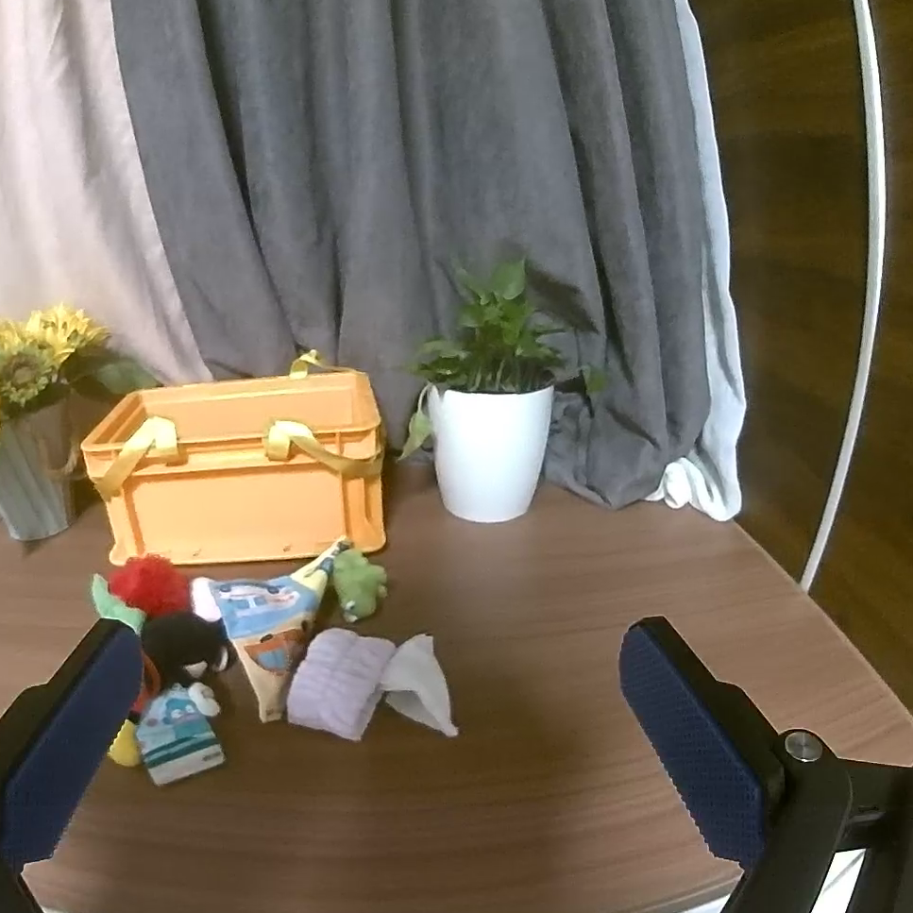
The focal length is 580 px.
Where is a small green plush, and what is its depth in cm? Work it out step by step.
Position in the image: (360, 583)
Edge pixels: (347, 548), (370, 615)
Size in pixels = √((370 - 347)² + (615 - 548)²) = 71 px
Real size ≈ 6.1 cm
Distance from the camera = focal length × real size / size in pixels = 580 × 6.1 / 71 = 49.8 cm
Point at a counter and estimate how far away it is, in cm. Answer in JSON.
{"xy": [561, 746], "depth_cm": 34.7}
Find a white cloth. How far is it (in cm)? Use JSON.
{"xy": [421, 684], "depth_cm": 36.9}
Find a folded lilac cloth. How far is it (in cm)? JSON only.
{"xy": [334, 682], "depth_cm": 36.6}
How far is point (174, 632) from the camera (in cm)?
40.0
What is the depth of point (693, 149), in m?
0.498
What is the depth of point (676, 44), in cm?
46.1
